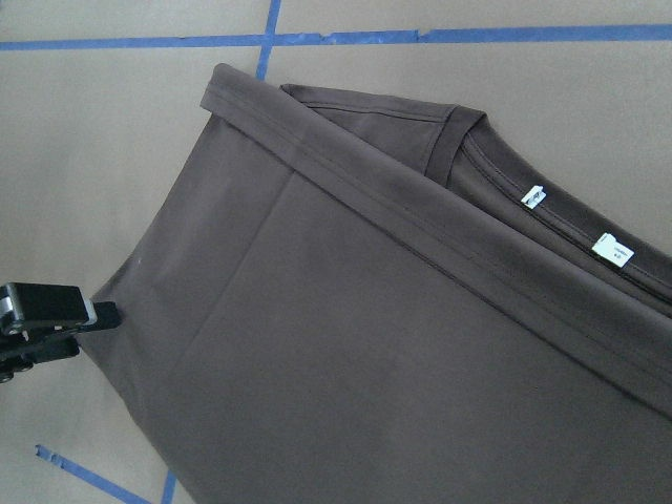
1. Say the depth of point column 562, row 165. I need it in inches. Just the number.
11.9
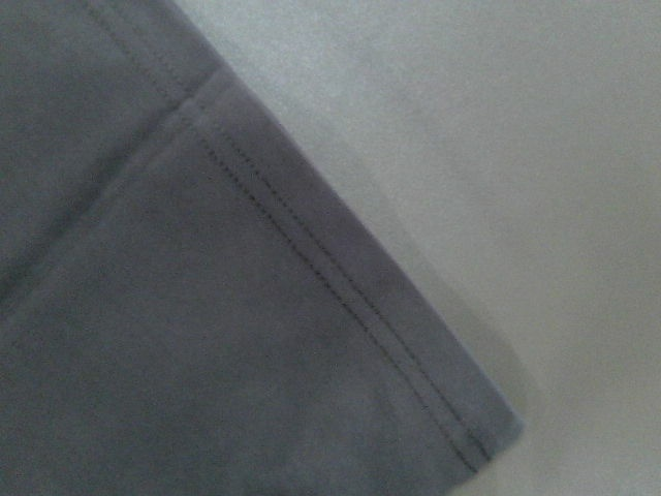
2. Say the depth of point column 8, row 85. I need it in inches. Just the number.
6.1
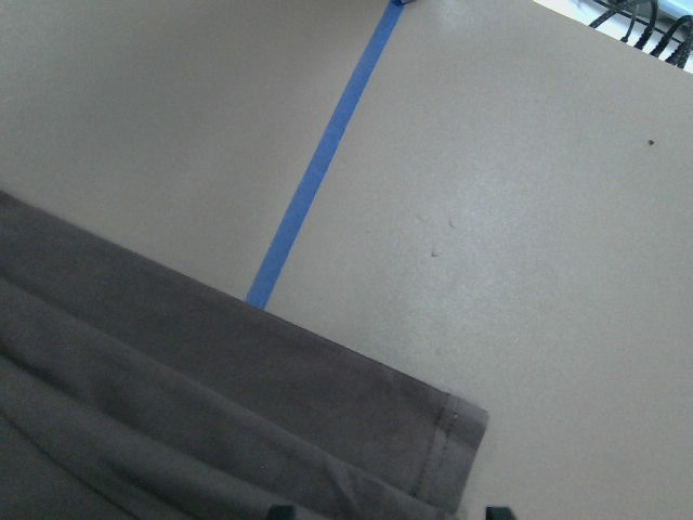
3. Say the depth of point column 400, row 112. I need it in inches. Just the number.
11.5
